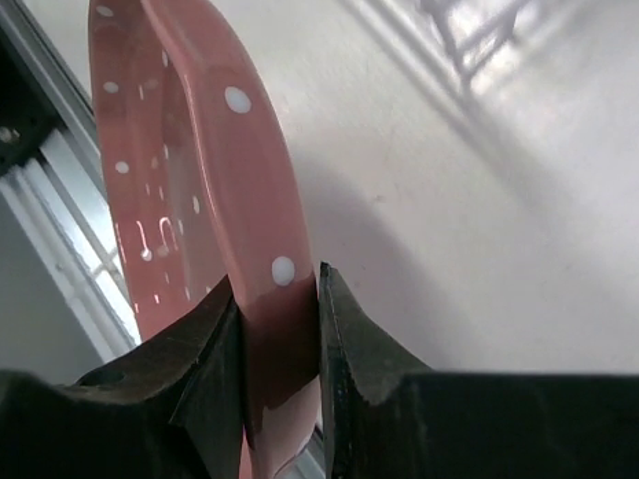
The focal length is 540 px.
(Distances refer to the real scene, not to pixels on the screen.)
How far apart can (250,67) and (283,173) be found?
2.8 centimetres

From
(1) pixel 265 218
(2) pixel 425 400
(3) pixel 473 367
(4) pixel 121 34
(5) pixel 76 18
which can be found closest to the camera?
(2) pixel 425 400

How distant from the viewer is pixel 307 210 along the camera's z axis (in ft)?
1.03

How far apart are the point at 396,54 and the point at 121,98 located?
14.9 cm

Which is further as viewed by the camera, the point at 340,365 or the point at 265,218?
the point at 265,218

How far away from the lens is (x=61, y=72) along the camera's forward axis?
1.254 ft

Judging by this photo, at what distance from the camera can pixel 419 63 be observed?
290 mm

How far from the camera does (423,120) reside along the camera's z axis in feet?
0.95

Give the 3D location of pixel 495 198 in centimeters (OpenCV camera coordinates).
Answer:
(9.0, -2.1, 27.7)

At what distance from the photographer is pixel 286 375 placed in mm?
78

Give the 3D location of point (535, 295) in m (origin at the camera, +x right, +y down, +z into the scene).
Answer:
(0.107, 0.028, 0.271)

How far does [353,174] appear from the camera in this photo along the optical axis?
0.998 ft

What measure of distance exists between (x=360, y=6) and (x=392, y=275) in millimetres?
153

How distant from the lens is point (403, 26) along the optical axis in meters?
0.29

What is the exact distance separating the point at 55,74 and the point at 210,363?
0.37 meters

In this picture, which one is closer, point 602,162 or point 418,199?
point 602,162

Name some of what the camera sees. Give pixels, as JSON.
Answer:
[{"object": "plate", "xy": [179, 159]}]

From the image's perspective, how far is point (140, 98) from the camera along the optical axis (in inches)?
9.13
